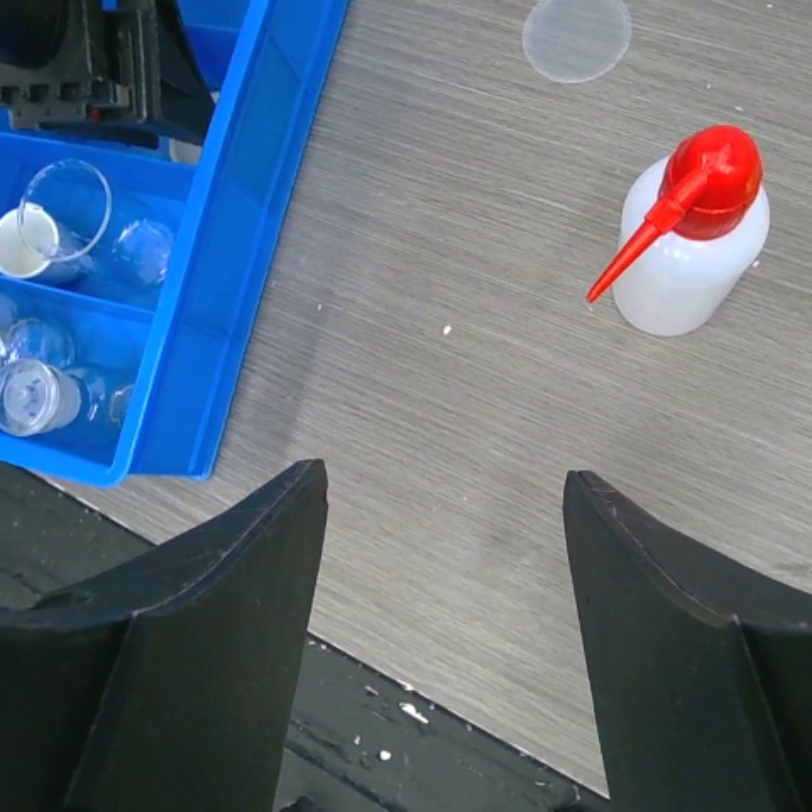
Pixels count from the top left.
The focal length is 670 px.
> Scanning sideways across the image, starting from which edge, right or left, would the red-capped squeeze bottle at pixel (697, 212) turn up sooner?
Right.
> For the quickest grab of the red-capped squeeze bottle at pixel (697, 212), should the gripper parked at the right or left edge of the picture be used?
Right.
